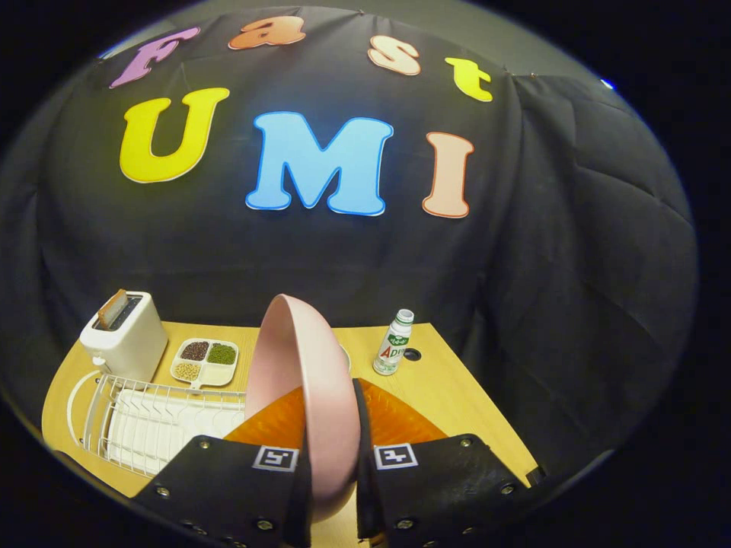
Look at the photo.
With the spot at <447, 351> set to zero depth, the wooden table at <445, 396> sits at -7.6 inches.
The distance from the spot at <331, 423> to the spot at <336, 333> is 26.1 inches.
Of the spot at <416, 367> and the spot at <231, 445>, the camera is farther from the spot at <416, 367>.
